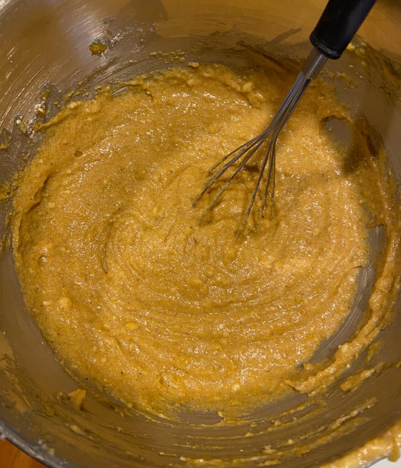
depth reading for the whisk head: 269 millimetres
